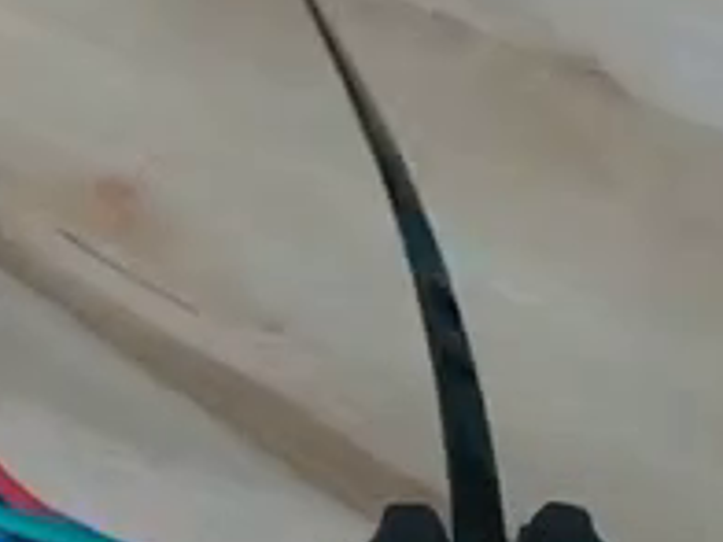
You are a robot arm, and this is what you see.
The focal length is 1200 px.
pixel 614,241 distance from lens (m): 0.191
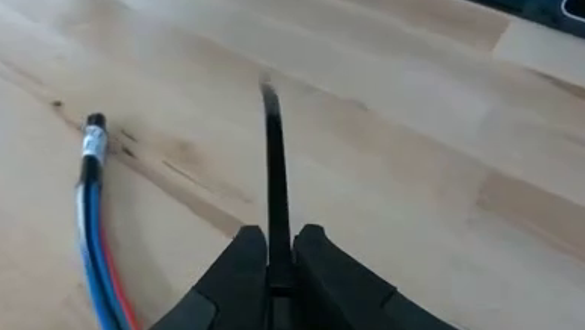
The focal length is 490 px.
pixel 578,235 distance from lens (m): 0.199
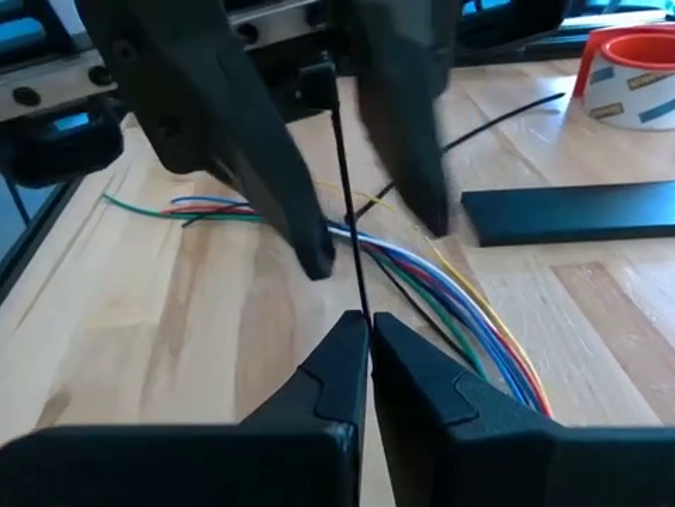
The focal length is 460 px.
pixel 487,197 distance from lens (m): 0.314
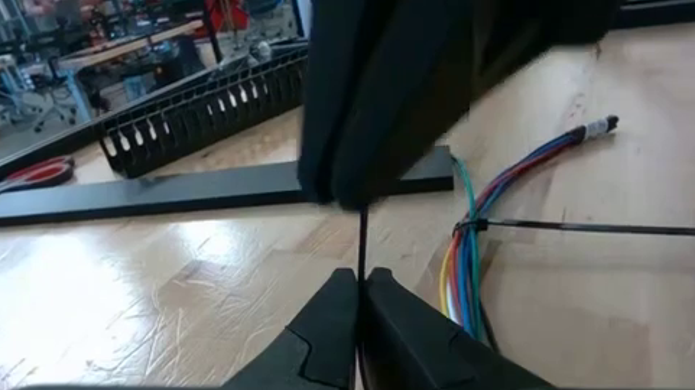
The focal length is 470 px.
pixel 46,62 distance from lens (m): 3.412
